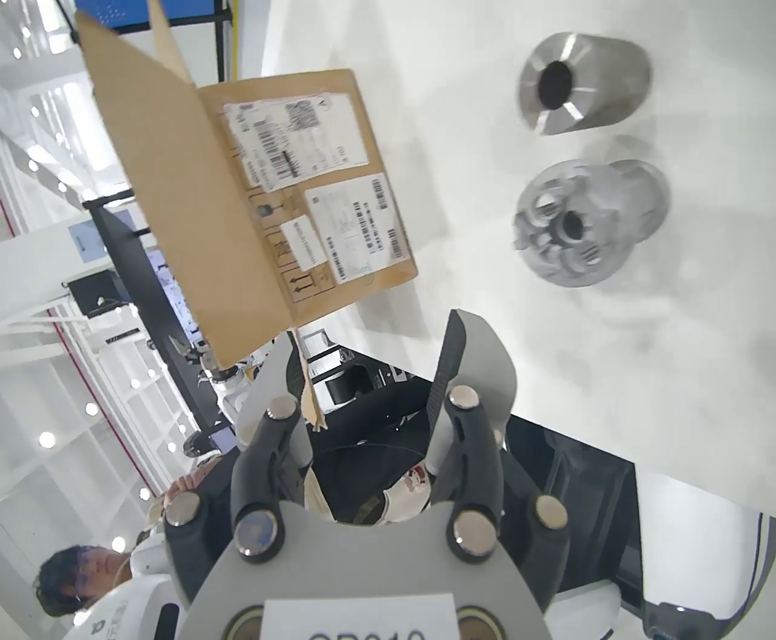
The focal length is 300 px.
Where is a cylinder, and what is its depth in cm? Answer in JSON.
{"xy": [581, 82], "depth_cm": 10.7}
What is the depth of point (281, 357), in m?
0.108
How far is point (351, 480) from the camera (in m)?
0.835
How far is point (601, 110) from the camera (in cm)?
11.4
